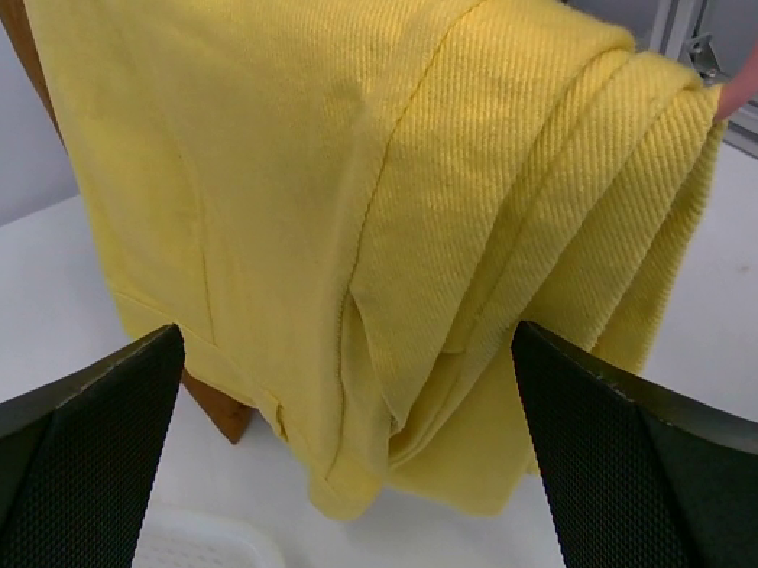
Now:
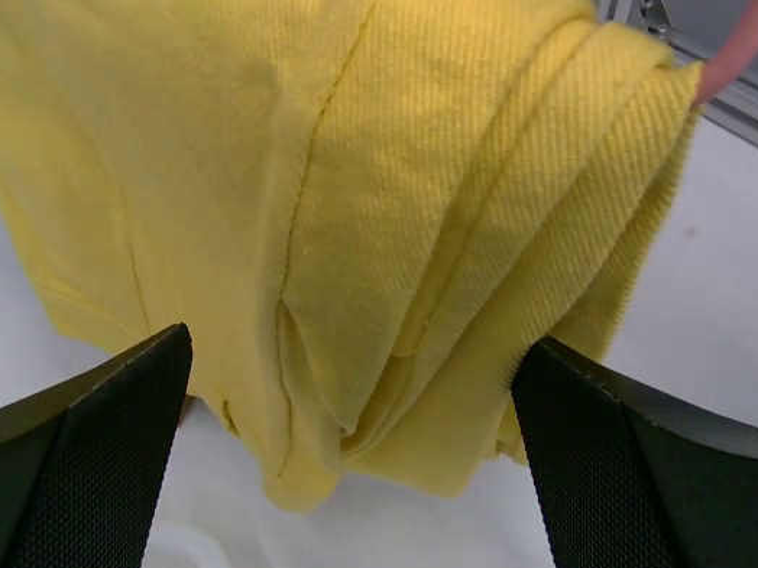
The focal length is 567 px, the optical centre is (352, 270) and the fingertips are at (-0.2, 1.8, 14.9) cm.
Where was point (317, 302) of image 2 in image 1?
[381, 291]
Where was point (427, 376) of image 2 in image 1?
[475, 373]
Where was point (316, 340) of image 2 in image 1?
[377, 328]
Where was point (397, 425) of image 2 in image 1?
[443, 429]
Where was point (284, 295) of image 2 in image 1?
[351, 285]
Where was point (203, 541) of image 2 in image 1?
[261, 542]
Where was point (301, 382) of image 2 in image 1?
[358, 374]
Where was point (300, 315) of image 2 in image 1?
[364, 304]
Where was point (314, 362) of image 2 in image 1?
[374, 349]
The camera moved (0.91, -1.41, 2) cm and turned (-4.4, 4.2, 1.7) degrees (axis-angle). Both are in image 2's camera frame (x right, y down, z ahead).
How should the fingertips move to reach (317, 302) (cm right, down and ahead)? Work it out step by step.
In image 1: (381, 291)
Lens distortion: small
Without the rotation = (381, 291) rotated by (4.4, -4.2, -1.7) degrees = (339, 247)
Shift in y = 247 - 302 = -55 px
Pixels from centre = 247 - 270 = -23 px
Depth = (focal length * move down - pixels from centre * move ahead) / shift = (567 * (-1.41) - (-23) * 2) / (-55) = (-799.47 - (-46)) / (-55) = -753.47 / (-55) = 13.7 cm
Right of the camera = (x - centre x) * depth / focal length = (317 - 352) * 13.7 / 567 = -0.8 cm
Down from the camera = (y - centre y) * depth / focal length = (302 - 270) * 13.7 / 567 = 0.8 cm
From the fingertips = (right, down, depth) - fingertips = (-0.8, 0.8, 13.7) - (-0.2, 1.8, 14.9) = (-0.6, -1.0, -1.2) cm
If I closed now, would that point be between the fingertips? maybe
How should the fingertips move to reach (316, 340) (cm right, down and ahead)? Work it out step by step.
In image 1: (377, 328)
Lens distortion: small
Without the rotation = (377, 328) rotated by (4.4, -4.2, -1.7) degrees = (336, 284)
Shift in y = 284 - 340 = -56 px
Pixels from centre = 284 - 270 = 14 px
Depth = (focal length * move down - pixels from centre * move ahead) / shift = (567 * (-1.41) - 14 * 2) / (-56) = (-799.47 - 28) / (-56) = -827.47 / (-56) = 14.8 cm
Right of the camera = (x - centre x) * depth / focal length = (316 - 352) * 14.8 / 567 = -0.9 cm
Down from the camera = (y - centre y) * depth / focal length = (340 - 270) * 14.8 / 567 = 1.8 cm
From the fingertips = (right, down, depth) - fingertips = (-0.9, 1.8, 14.8) - (-0.2, 1.8, 14.9) = (-0.7, 0.0, -0.1) cm
If I closed now, would that point be between the fingertips? yes
